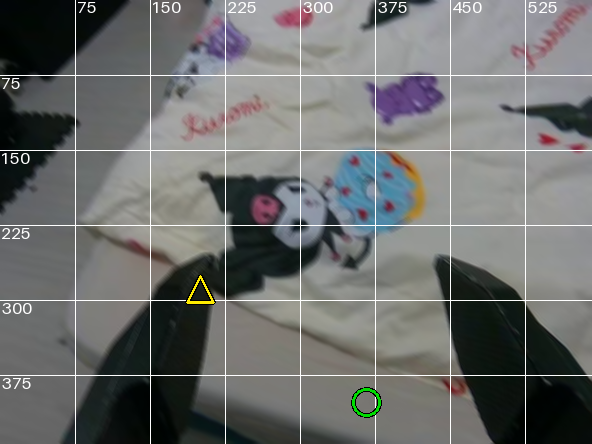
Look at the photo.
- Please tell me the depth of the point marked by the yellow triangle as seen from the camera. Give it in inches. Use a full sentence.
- The scene depth at the point marked by the yellow triangle is 3.9 inches.
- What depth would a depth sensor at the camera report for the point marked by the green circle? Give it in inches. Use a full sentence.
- The image puts the point marked by the green circle at a depth of 15.2 inches.
